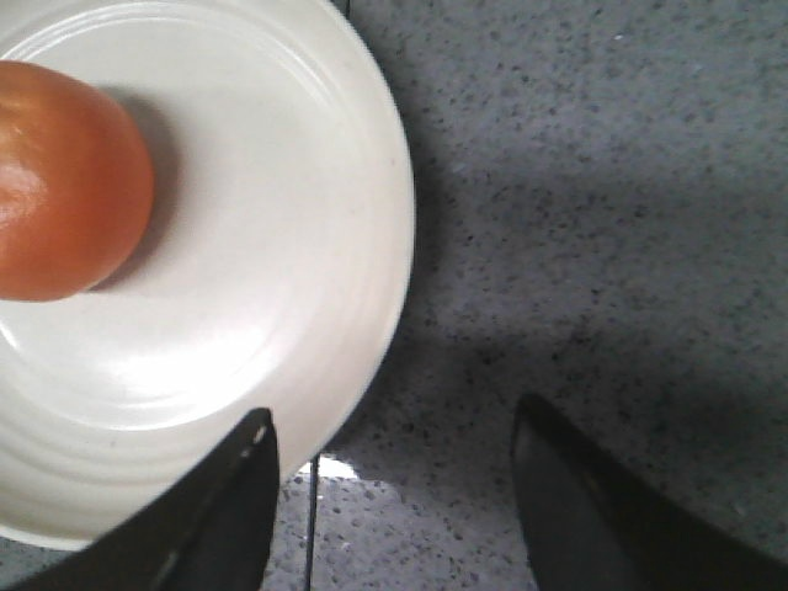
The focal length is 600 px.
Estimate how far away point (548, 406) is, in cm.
10.8
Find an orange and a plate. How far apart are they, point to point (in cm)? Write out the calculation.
Orange: pixel (75, 160), depth ≈ 16.9 cm
Plate: pixel (259, 296), depth ≈ 21.0 cm
Offset in the image plane ≈ 5.7 cm
Depth offset = 21.0 − 16.9 = 4.1 cm
Straight-line distance = √(offset in the image plane² + depth offset²) = √(5.7² + 4.1²) = 7.0 cm
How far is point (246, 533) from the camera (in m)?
0.091
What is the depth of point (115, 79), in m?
0.225
